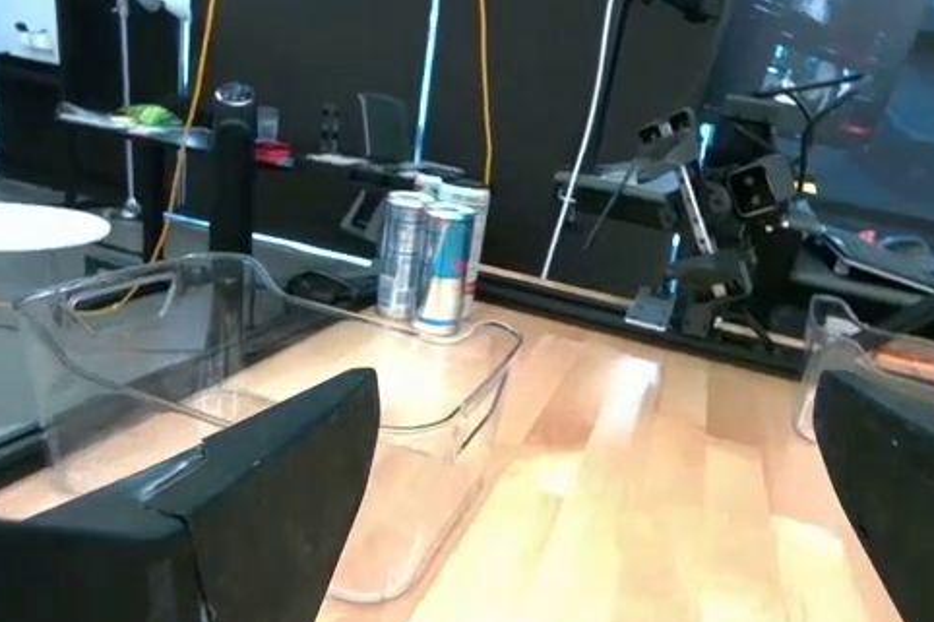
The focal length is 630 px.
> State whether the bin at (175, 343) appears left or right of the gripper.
left
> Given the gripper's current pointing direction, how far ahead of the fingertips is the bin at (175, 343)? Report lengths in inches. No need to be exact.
12
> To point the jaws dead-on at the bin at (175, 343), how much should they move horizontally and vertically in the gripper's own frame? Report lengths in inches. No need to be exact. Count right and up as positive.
-10, -5
